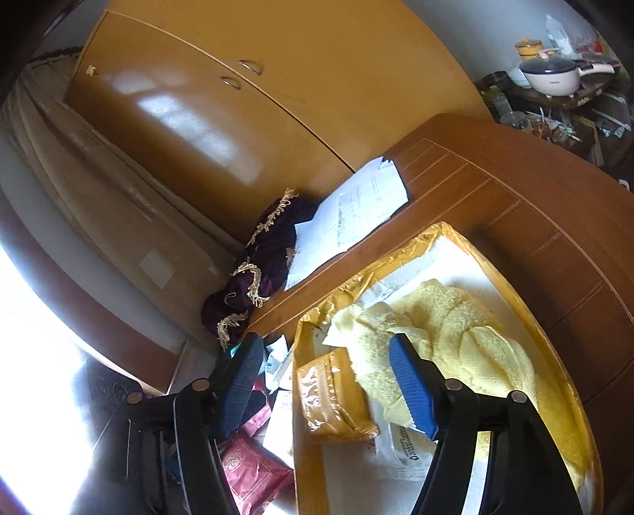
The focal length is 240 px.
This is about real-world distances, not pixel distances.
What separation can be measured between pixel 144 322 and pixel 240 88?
611 mm

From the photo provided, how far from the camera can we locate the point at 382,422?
137 mm

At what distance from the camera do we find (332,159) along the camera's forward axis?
57.6 centimetres

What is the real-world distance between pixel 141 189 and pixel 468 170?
0.77 meters

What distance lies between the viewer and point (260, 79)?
1.399 feet

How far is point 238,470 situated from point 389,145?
69.3 centimetres

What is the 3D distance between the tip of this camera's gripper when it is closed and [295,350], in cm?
11.4

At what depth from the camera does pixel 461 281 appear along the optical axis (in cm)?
18.5

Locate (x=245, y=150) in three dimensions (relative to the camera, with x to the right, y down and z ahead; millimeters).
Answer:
(-201, -318, 559)

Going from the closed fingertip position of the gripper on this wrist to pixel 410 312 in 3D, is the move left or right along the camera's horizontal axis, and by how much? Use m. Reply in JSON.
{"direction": "right", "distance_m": 0.057}

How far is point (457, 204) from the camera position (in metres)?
0.26

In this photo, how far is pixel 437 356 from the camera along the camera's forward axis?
11.7 cm

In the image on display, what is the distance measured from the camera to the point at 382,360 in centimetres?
13.1

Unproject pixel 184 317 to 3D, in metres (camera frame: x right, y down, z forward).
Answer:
(-0.335, 0.109, 0.519)

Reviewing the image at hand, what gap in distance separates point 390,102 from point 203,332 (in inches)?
28.59

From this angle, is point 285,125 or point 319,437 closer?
point 319,437

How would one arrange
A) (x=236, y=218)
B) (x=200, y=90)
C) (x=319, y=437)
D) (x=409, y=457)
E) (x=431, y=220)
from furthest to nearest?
(x=236, y=218) > (x=200, y=90) > (x=431, y=220) > (x=319, y=437) > (x=409, y=457)

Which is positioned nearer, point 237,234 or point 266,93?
point 266,93

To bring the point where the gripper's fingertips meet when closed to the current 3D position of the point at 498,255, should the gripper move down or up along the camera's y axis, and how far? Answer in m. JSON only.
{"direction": "up", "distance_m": 0.052}

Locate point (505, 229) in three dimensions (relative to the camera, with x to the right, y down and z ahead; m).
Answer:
(0.177, -0.042, 0.186)

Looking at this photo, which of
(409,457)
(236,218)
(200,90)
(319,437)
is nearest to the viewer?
(409,457)

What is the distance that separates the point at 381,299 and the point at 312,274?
0.21 m

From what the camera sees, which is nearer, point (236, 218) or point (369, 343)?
point (369, 343)

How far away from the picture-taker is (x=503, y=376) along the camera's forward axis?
87mm

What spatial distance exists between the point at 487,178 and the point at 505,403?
27.8 cm

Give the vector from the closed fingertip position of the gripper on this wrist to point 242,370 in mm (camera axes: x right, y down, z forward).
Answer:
(-32, 2, -43)

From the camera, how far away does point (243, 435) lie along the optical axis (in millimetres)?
267
